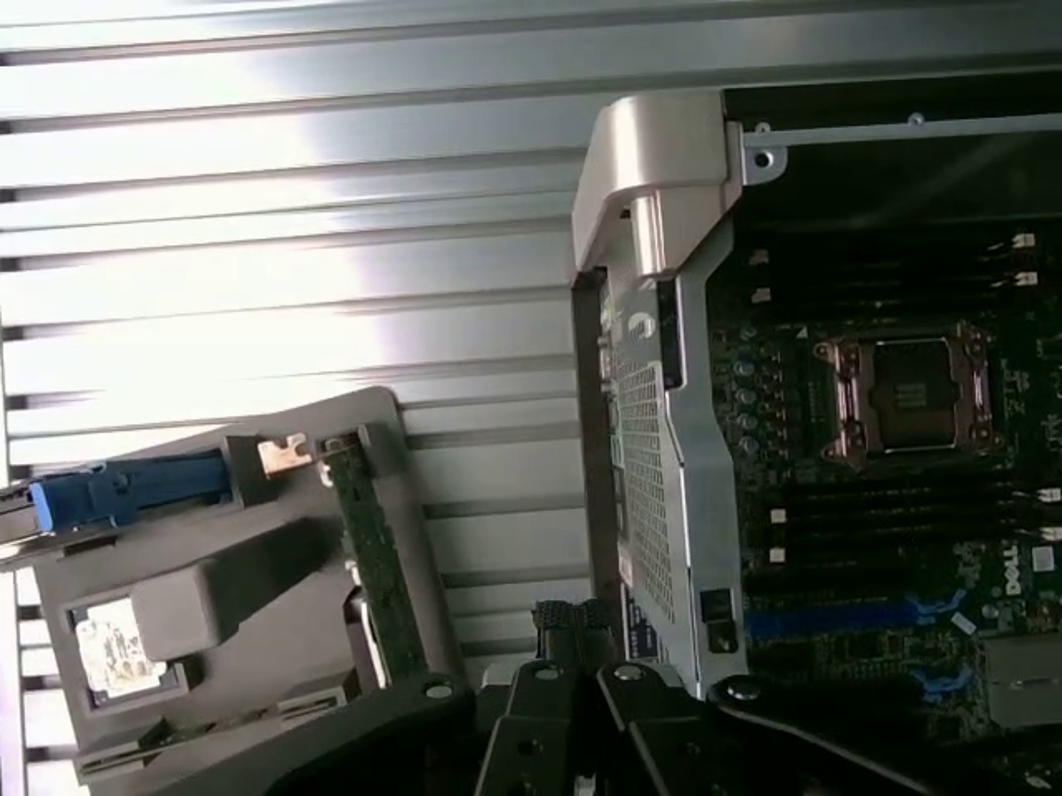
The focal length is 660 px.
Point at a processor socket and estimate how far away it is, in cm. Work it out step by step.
Location: (908, 388)
Endpoints: (834, 404), (988, 387)
Size in the image = sqrt((988 - 834)^2 + (404 - 387)^2) = 155 px
True size: about 8.6 cm
Depth = focal length * true size / size in the image = 660 * 8.6 / 155 = 36.6 cm
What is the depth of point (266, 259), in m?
0.372
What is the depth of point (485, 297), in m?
0.374
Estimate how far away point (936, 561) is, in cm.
35.4
